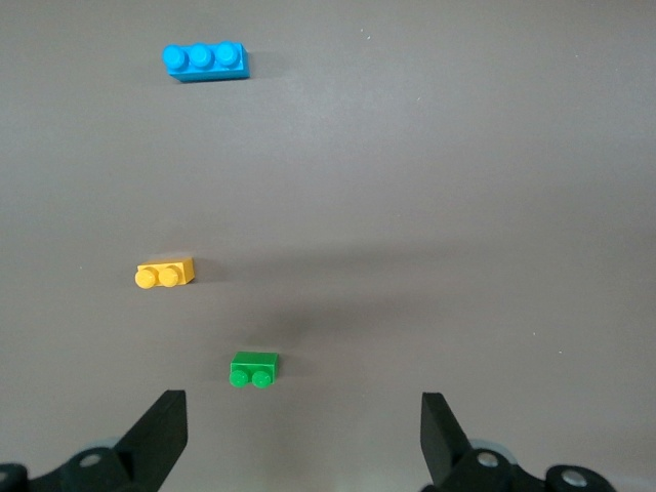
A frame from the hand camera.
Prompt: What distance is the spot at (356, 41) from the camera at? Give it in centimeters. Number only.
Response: 51.6

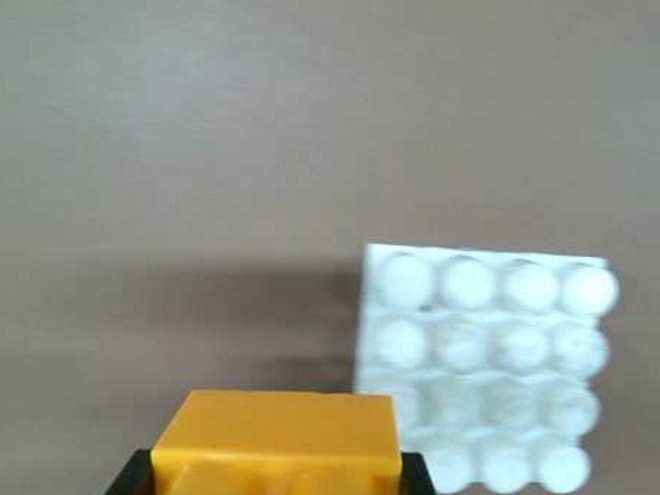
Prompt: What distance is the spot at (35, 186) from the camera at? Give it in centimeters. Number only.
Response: 26.1

